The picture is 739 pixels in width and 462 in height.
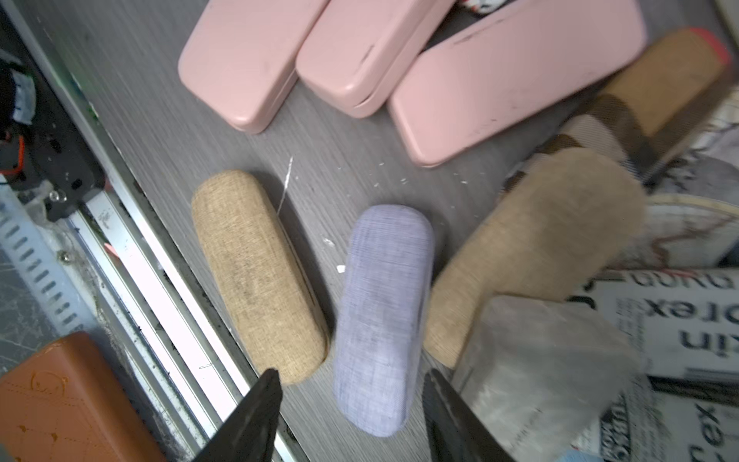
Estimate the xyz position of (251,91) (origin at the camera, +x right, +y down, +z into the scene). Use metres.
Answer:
(-0.078, -0.095, 0.187)

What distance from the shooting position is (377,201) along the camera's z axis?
217 millimetres

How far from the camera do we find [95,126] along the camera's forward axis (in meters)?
0.228

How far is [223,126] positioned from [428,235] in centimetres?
19.0

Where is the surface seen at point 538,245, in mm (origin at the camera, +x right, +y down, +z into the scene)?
(103, 7, 149)

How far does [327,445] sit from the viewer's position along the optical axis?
0.236 metres

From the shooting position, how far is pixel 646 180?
0.163m

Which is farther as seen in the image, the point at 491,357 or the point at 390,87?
the point at 390,87

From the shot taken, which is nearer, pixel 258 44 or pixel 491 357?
pixel 491 357

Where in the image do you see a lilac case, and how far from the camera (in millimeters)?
[384, 312], 177 millimeters

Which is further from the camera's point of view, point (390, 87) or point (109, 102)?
point (109, 102)

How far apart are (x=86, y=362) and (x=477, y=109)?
361 millimetres

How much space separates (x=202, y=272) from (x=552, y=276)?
265 mm

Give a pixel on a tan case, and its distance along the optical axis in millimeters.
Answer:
(256,272), 188 millimeters

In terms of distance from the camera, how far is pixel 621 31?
0.163 m

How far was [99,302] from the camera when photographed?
23.5cm

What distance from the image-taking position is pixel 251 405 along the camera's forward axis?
0.214ft

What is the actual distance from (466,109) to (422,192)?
6.4 centimetres

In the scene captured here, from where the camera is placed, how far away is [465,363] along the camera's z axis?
6.53 inches
